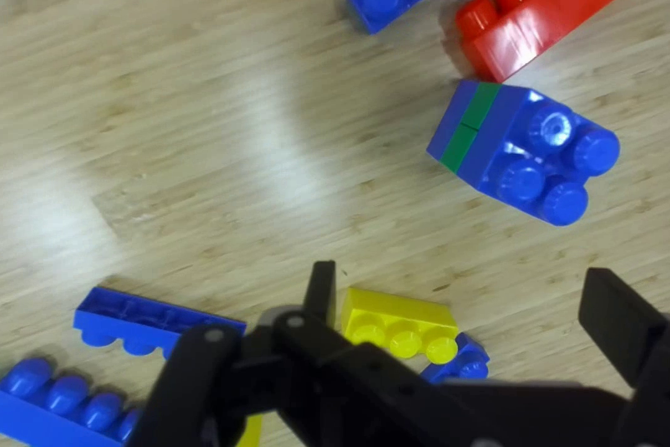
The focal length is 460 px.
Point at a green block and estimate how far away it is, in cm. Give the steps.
Location: (464, 135)
Opposite edges: (447, 166), (468, 126)
Size in the image = sqrt((468 - 447)^2 + (166 - 126)^2) = 45 px
Actual size: about 3.0 cm
Depth = focal length * actual size / size in the image = 460 * 3.0 / 45 = 30.7 cm
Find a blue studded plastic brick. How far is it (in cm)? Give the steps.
Location: (128, 317)
Opposite edges: (152, 351), (164, 302)
Size in the image = sqrt((164 - 152)^2 + (351 - 302)^2) = 50 px
Actual size: about 4.1 cm
Depth = focal length * actual size / size in the image = 460 * 4.1 / 50 = 37.7 cm
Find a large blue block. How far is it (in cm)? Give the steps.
Location: (538, 149)
Opposite edges: (481, 126), (585, 181)
Size in the image = sqrt((585 - 481)^2 + (181 - 126)^2) = 118 px
Actual size: about 7.0 cm
Depth = focal length * actual size / size in the image = 460 * 7.0 / 118 = 27.3 cm
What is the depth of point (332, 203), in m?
0.38
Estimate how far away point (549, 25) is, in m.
0.32
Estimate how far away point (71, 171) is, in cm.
33.8
